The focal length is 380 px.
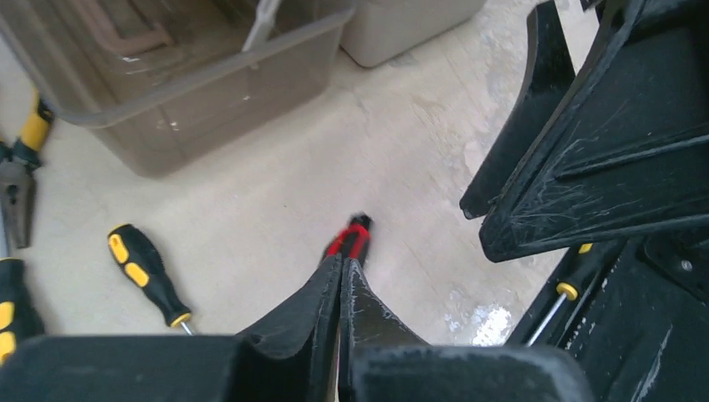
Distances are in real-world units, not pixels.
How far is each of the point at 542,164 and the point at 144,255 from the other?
0.846 feet

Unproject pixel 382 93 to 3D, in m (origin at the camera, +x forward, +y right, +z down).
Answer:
(0.388, 0.029, -0.109)

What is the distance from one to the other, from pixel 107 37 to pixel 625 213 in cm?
44.1

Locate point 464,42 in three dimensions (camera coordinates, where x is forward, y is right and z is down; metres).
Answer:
(0.437, 0.127, -0.183)

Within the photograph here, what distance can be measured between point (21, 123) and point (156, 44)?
0.133 meters

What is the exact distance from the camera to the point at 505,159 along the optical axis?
0.676 ft

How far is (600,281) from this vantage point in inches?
12.97

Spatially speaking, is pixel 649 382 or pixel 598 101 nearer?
pixel 598 101

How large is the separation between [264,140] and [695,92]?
0.299m

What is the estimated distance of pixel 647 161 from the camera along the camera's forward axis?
0.383 feet

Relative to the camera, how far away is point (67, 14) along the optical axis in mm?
375

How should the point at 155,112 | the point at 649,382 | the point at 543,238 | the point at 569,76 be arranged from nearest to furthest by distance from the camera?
the point at 543,238 → the point at 569,76 → the point at 155,112 → the point at 649,382

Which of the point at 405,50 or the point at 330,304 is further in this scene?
the point at 405,50

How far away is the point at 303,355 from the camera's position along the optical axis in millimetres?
64

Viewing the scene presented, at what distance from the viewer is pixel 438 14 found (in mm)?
377

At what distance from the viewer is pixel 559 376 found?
3.1 cm

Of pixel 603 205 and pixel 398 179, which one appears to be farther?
pixel 398 179

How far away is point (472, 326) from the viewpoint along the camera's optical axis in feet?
0.984

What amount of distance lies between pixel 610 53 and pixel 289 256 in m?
0.249

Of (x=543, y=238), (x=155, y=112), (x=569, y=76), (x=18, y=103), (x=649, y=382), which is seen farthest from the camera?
(x=18, y=103)

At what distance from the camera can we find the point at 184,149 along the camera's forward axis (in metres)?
0.301

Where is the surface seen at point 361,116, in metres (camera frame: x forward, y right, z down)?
(0.372, 0.007, -0.081)

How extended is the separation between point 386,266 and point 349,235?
39 millimetres
